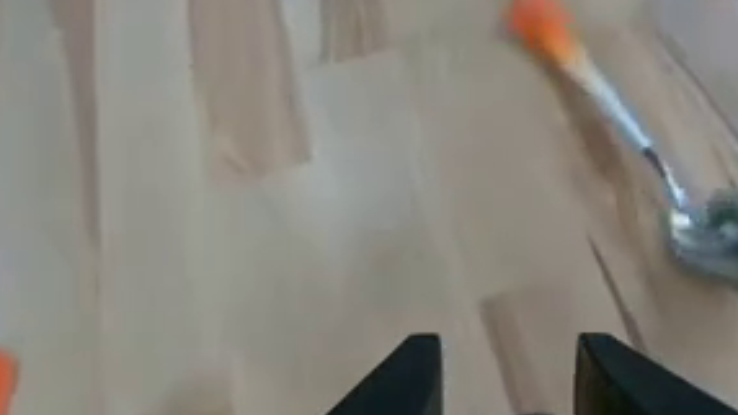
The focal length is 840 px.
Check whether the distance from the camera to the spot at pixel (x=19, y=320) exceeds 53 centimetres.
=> no
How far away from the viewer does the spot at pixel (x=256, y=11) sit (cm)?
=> about 39.1 centimetres
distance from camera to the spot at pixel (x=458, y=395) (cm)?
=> about 26.8 centimetres
